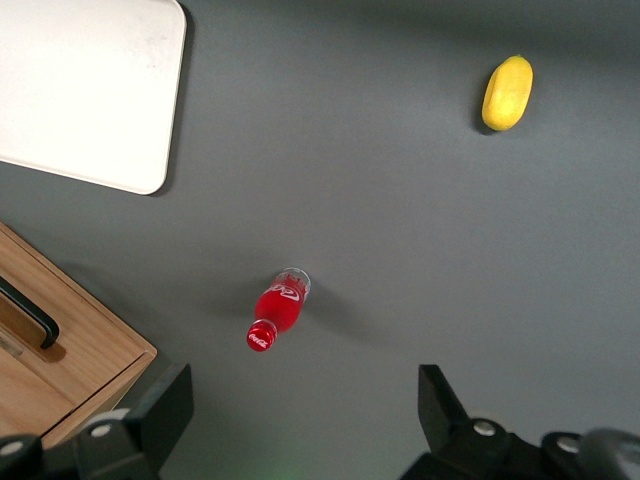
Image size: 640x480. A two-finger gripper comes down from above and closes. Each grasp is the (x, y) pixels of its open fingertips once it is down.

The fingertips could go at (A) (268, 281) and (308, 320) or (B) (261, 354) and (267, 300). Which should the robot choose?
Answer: B

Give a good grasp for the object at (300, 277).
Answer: [[243, 306], [293, 340]]

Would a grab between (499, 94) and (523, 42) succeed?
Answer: No

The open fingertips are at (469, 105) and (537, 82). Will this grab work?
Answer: Yes

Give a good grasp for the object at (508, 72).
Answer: [[468, 95], [538, 97]]

